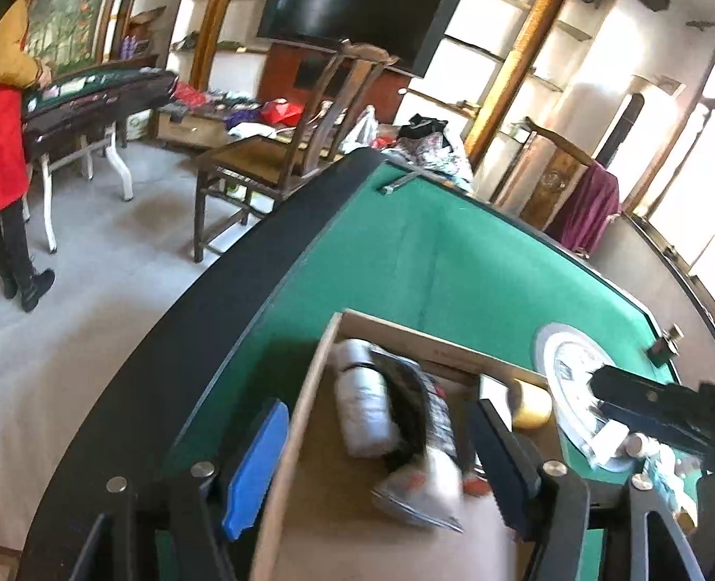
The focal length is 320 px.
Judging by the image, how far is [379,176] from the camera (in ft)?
1.84

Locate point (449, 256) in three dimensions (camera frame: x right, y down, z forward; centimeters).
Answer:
(12.4, -4.7, 42.5)

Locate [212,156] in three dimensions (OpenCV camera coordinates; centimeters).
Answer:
(-54.3, -50.8, 104.4)

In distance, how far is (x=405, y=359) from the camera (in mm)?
232

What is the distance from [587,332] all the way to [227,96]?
2.69 m

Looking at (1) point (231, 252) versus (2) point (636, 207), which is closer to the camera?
(1) point (231, 252)

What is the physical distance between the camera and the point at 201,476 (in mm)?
65

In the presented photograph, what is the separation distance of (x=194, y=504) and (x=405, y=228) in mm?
423

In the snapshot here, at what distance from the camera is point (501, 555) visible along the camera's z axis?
15.2 cm

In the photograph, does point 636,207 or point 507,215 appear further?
point 636,207

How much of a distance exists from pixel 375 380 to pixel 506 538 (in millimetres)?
158

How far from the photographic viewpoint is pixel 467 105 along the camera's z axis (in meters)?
1.82

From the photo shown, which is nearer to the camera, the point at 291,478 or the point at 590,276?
the point at 291,478

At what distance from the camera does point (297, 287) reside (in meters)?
0.29

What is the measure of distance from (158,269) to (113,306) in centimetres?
26.4

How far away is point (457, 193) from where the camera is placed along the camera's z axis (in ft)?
2.07

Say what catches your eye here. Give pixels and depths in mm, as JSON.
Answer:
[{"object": "black snack packet", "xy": [422, 416], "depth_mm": 175}, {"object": "white bottle", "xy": [364, 411], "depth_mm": 184}, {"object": "cardboard box", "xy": [301, 416], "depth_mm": 172}]

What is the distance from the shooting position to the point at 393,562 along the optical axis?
14.0cm
